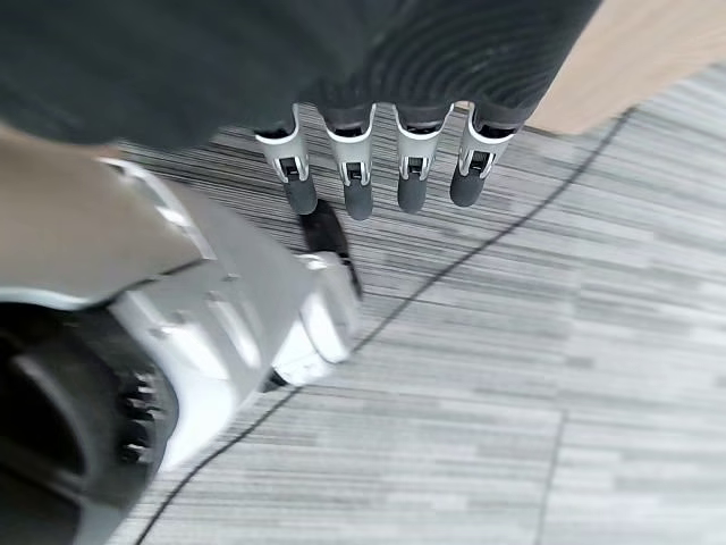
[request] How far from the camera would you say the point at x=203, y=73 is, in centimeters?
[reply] 5.1 cm
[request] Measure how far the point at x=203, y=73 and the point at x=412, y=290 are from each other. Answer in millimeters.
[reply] 599 mm
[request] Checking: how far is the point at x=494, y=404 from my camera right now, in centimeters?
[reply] 68.7 cm
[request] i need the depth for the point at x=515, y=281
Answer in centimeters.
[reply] 65.7 cm
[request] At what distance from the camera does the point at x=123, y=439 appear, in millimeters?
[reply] 126 mm
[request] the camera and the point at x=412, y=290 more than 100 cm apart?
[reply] No
